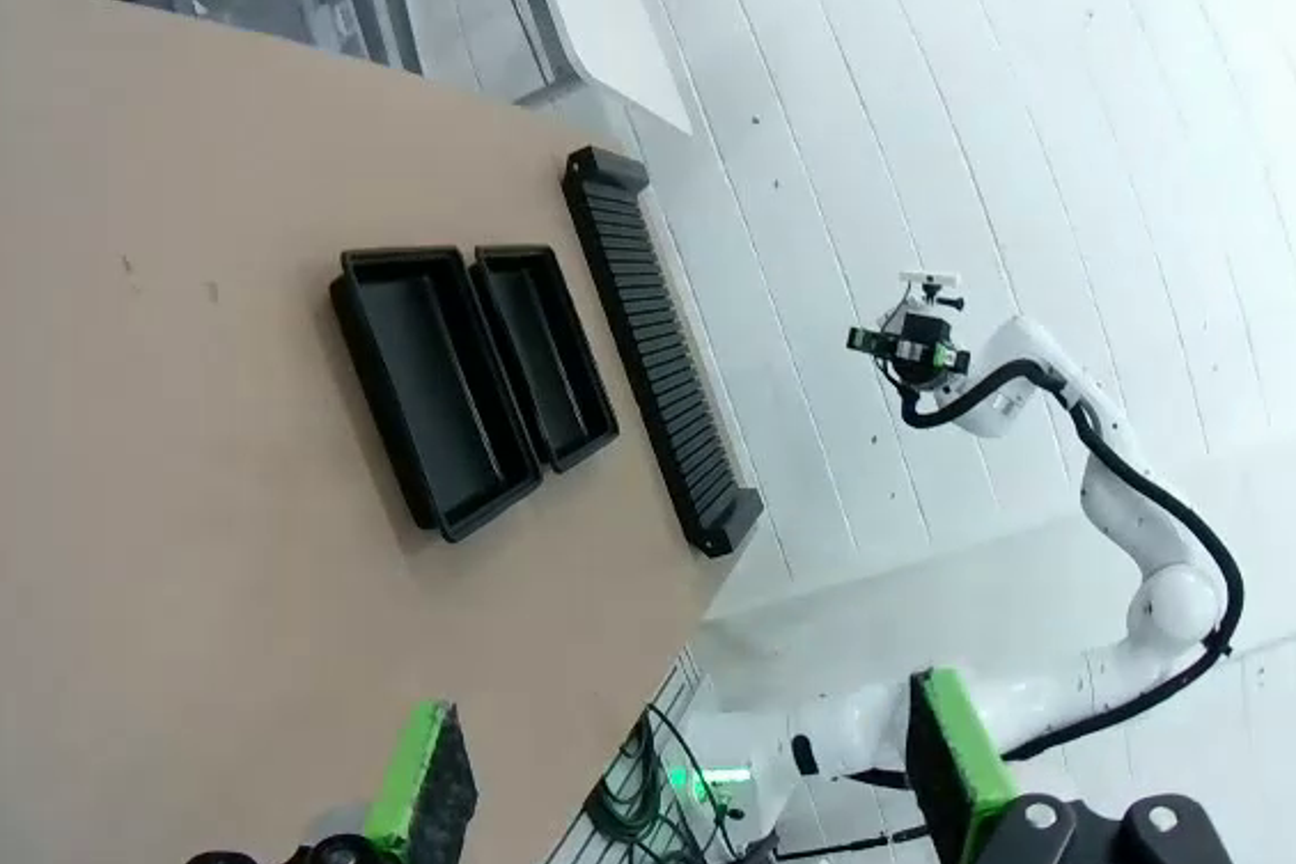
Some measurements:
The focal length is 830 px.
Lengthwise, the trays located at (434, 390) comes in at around 18.8 centimetres.
